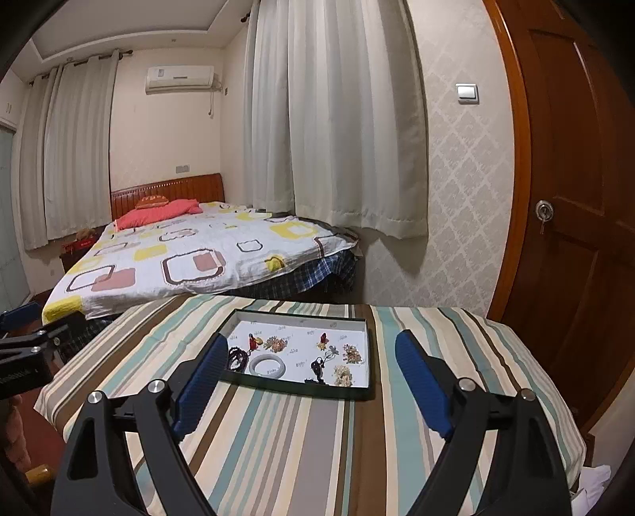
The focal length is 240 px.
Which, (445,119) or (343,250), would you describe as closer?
(445,119)

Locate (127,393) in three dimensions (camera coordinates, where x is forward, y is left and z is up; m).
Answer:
(0.332, 0.359, -0.239)

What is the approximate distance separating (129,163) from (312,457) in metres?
3.009

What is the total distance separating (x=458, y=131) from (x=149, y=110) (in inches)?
117.94

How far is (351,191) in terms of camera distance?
3.510 feet

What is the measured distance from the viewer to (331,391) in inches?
14.39

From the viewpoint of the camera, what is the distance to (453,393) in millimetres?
68

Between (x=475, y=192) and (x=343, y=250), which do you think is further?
(x=343, y=250)

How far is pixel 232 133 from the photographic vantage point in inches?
88.01

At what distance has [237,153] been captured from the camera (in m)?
2.243

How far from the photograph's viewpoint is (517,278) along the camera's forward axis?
62.1cm

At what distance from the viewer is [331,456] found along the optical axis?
271mm

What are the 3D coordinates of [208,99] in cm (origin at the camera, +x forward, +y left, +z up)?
(223.8, 124.2, 212.3)

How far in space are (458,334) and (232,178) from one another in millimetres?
2605

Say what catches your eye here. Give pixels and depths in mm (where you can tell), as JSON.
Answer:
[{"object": "striped tablecloth", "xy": [286, 448], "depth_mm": 285}, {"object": "red-tasselled charm", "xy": [251, 342], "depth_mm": 516}, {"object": "shallow dark-rimmed tray", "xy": [359, 392], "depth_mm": 359}, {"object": "bed", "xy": [190, 254], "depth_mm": 953}, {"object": "pale bangle", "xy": [268, 366]}, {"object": "dark bead string", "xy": [235, 357]}]

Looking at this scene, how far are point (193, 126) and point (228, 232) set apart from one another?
6.712ft

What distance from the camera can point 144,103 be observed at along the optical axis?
1.785 metres

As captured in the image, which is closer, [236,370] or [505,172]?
[236,370]
